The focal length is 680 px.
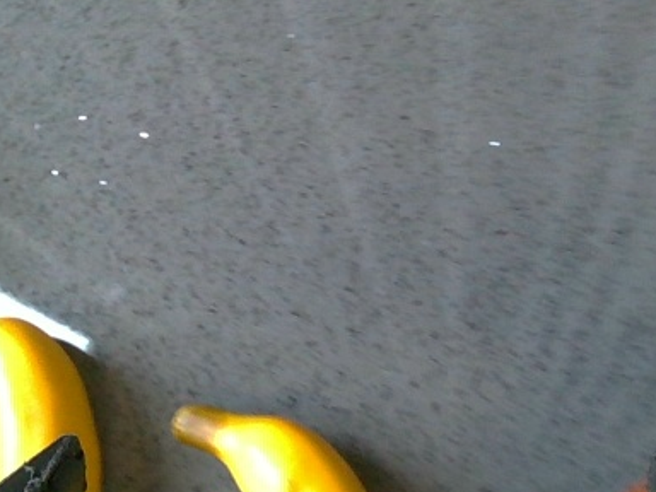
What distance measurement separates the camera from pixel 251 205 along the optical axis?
0.307 metres

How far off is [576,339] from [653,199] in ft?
0.212

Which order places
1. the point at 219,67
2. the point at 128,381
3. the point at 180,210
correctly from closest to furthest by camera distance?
the point at 128,381 < the point at 180,210 < the point at 219,67

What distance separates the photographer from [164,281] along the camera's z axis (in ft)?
0.988

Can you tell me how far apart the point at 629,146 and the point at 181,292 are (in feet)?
0.642

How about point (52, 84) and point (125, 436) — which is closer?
point (125, 436)

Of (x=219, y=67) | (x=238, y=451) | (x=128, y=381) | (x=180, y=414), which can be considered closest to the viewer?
(x=238, y=451)

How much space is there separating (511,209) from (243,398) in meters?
0.133

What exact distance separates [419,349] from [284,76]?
0.494 feet

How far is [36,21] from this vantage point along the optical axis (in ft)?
1.274

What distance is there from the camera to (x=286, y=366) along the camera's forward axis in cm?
27.2

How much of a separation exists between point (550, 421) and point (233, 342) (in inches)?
5.06

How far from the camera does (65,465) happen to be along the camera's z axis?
88 mm

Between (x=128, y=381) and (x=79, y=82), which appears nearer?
(x=128, y=381)

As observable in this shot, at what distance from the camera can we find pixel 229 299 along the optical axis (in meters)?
0.290

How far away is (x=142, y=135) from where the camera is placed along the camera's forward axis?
0.337 m

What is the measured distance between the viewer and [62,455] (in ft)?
0.291

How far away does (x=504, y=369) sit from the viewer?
0.830ft

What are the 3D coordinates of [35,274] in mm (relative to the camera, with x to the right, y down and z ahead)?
(-139, 14, 318)

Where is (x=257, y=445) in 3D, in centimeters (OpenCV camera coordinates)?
(-2.4, 6.7, 22.3)

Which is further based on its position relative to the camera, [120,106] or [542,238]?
[120,106]

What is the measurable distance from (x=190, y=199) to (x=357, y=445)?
0.137 meters

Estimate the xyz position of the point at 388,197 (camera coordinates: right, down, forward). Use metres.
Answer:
(0.026, -0.020, 0.294)
